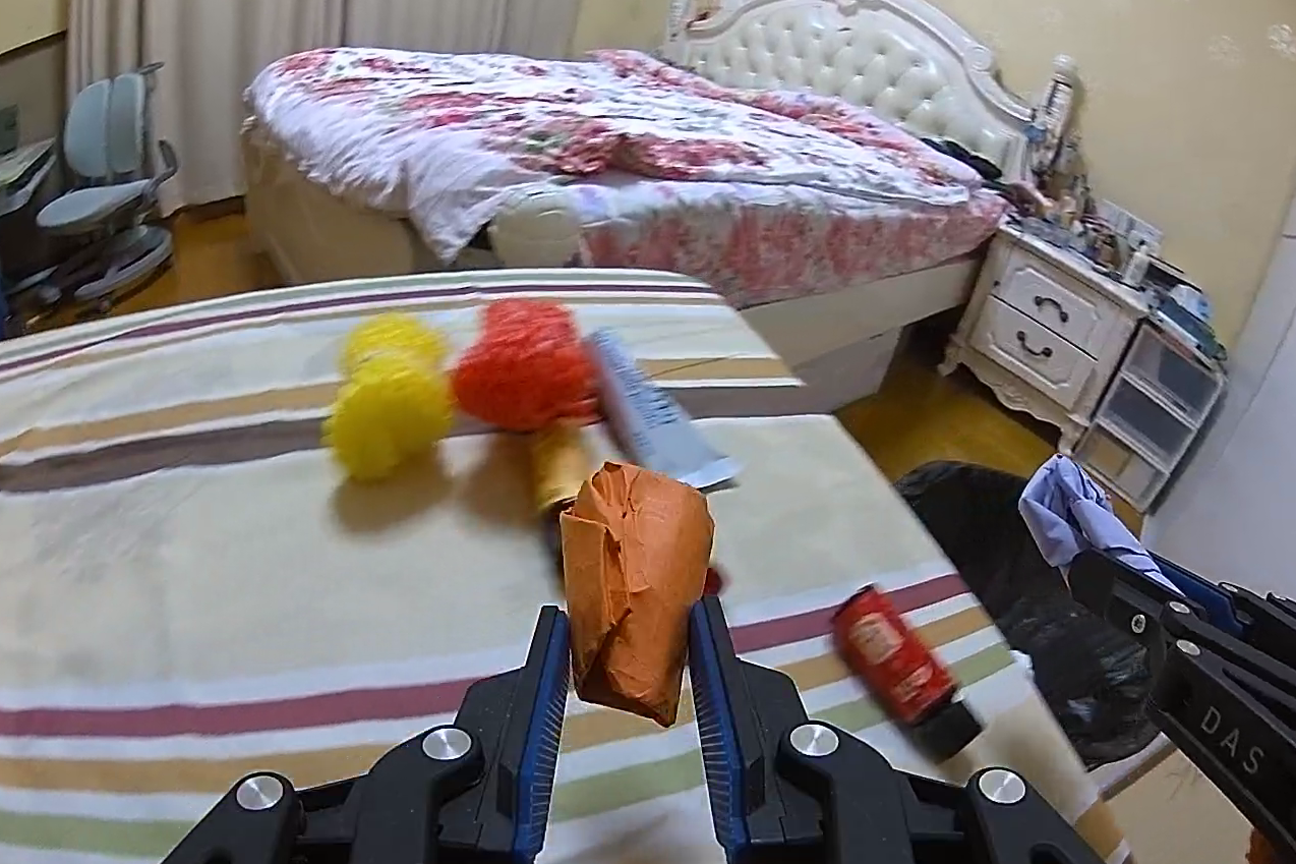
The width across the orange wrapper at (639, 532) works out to 2.6 cm.
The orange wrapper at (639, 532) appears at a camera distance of 12.5 cm.
